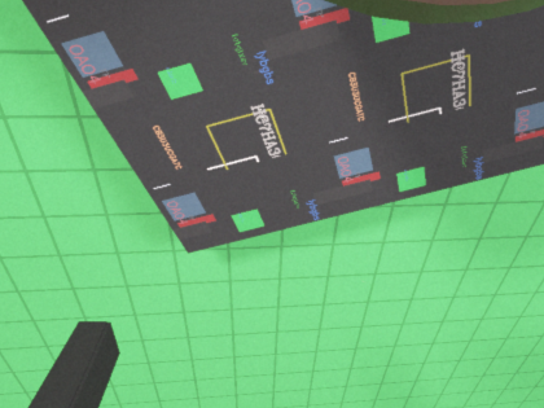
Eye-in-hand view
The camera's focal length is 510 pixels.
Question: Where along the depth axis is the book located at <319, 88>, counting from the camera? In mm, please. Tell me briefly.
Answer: Maybe 172 mm.

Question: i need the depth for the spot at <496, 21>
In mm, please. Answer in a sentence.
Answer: The camera is 157 mm from the spot at <496, 21>.

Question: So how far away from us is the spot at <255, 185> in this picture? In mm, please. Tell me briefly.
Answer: 201 mm.

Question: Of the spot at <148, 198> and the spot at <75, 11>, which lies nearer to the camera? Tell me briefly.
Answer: The spot at <75, 11>, by the look of it.

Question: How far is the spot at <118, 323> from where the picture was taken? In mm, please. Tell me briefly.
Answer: 286 mm, roughly.

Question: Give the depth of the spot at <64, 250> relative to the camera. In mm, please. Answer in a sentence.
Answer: The camera is 242 mm from the spot at <64, 250>.

